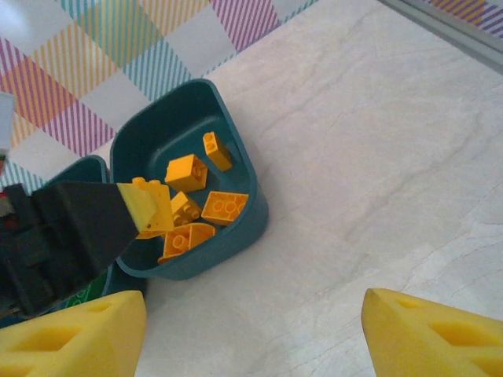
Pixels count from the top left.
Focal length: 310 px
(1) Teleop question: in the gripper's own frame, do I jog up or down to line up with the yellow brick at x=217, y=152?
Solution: down
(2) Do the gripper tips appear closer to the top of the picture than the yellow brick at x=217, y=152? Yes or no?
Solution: no
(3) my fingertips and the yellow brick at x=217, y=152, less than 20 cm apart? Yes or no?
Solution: no
